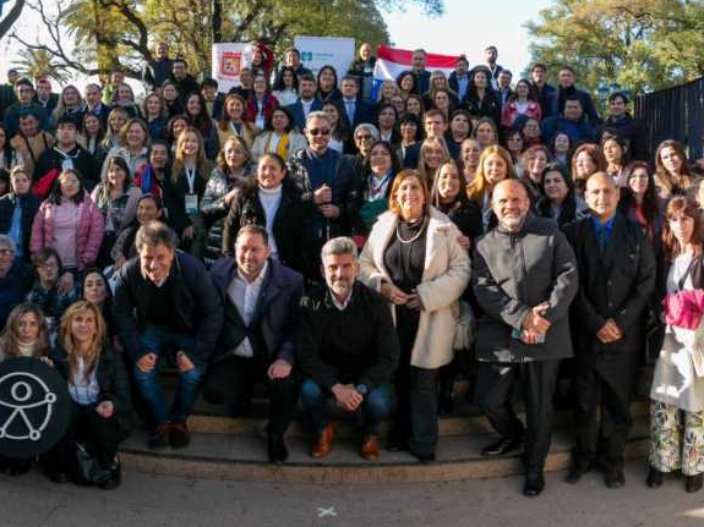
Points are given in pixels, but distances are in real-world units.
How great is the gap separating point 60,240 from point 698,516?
17.4ft

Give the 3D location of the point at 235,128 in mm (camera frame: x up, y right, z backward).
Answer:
(1487, -1282, -8739)

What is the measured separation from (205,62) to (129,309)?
75.3 ft

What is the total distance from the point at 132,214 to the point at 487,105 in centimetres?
596

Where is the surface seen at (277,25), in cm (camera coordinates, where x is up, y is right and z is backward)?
(857, -267, -2837)

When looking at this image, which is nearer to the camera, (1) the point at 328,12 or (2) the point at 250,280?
(2) the point at 250,280

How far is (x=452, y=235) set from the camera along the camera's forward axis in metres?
5.23

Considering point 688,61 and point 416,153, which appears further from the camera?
point 688,61

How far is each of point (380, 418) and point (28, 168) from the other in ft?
16.7

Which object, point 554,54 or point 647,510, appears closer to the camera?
point 647,510

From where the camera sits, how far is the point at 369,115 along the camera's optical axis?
32.6 ft

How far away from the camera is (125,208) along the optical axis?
6960 mm

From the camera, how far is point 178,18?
27.3 meters

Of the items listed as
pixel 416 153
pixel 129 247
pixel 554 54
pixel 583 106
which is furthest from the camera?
pixel 554 54

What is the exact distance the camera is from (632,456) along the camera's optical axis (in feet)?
18.4

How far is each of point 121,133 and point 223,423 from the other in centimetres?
362

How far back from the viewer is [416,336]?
5.21 meters

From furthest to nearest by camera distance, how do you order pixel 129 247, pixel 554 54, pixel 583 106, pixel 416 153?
pixel 554 54 → pixel 583 106 → pixel 416 153 → pixel 129 247

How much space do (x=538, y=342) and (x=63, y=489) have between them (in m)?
3.09

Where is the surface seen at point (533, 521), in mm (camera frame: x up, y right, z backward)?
(-1496, 1051, -4574)

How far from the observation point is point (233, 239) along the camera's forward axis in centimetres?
622

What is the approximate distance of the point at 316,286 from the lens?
206 inches

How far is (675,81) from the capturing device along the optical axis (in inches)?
1184
